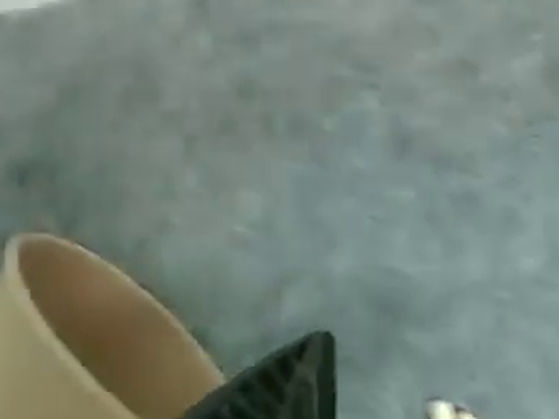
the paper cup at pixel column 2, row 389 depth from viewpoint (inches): 6
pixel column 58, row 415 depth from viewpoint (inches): 6
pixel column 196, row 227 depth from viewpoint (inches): 9
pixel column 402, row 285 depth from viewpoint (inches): 8
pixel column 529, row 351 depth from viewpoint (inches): 8
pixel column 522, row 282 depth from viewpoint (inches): 8
